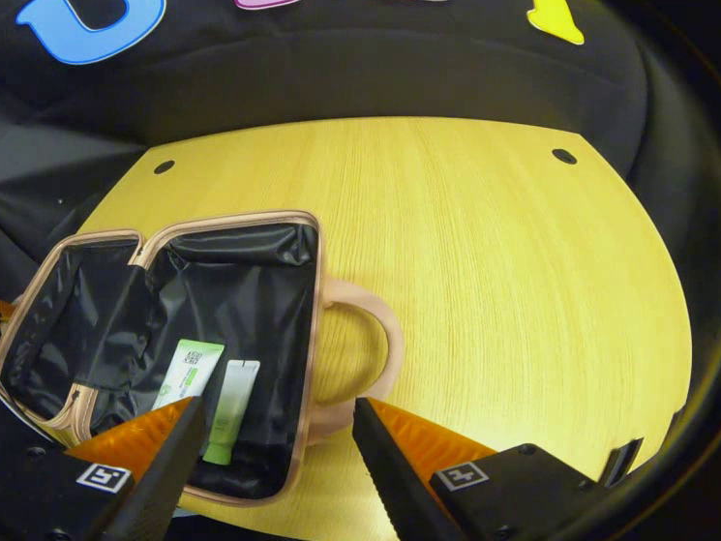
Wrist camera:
The distance from the camera to the smaller green tube @ (233, 407) is 239 mm.
The camera's distance to the wooden table @ (501, 282) comes out to 338 mm.
The camera's distance to the point at (317, 483) comes out to 214 mm.
Of the point at (507, 344) and the pink suitcase @ (315, 301), the one farther from the camera is the point at (507, 344).
From the lens, the point at (207, 67) is about 404 mm away.
In camera coordinates, the point at (470, 418) has a depth of 250 mm.
Of the point at (276, 342) and the point at (100, 449), the camera is closer to the point at (100, 449).
